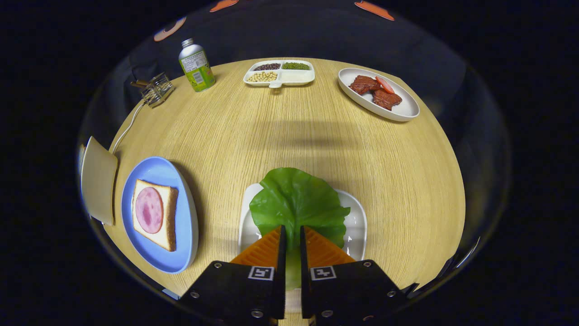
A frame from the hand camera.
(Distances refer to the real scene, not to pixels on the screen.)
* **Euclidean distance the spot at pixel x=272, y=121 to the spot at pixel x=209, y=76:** 254 millimeters
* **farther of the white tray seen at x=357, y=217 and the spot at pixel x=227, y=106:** the spot at pixel x=227, y=106
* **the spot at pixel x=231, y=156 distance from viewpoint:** 198 millimeters
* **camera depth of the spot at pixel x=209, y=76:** 255 millimeters
